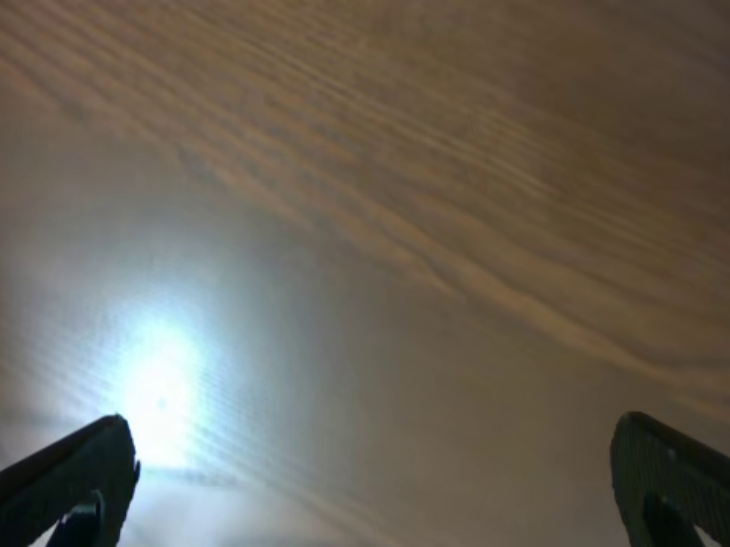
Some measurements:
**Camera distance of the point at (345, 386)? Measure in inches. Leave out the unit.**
12.8

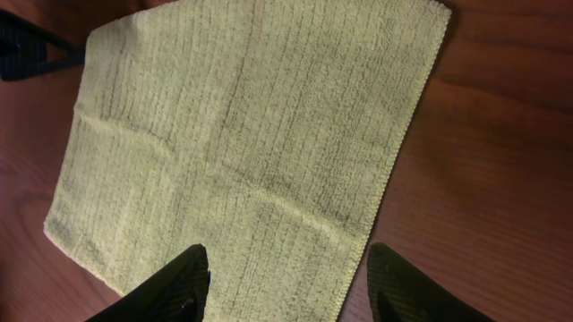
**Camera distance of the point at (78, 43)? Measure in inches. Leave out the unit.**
11.7

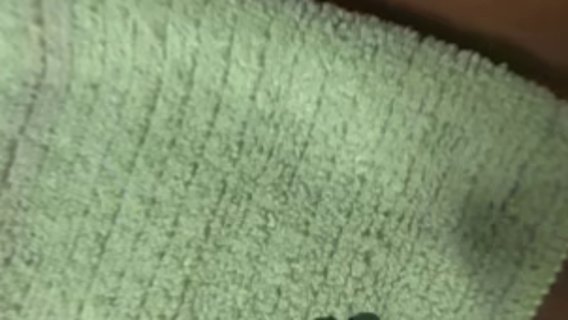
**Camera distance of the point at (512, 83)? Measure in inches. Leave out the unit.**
5.0

